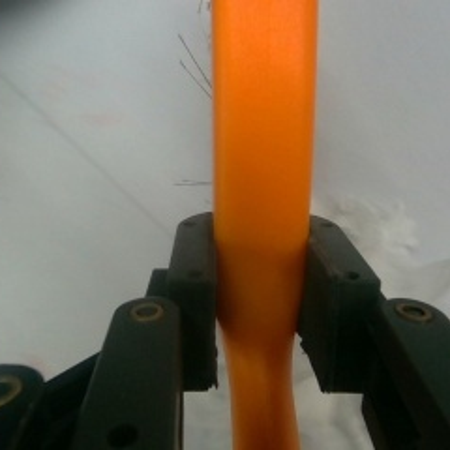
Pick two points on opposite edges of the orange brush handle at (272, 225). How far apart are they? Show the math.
True span ≈ 2.1 cm
Opposite edges: (214, 225), (308, 225)
Span in the image = 308 - 214 = 94 px
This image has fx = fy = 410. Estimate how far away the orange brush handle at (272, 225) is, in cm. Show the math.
Depth = focal length * true span / span in the image = 410 * 2.1 / 94 = 9.2 cm
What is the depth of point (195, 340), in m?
0.078
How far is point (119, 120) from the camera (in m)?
0.203
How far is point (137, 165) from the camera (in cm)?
19.6
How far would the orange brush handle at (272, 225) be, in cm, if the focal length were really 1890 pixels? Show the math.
Depth = focal length * true span / span in the image = 1890 * 2.1 / 94 = 42.2 cm
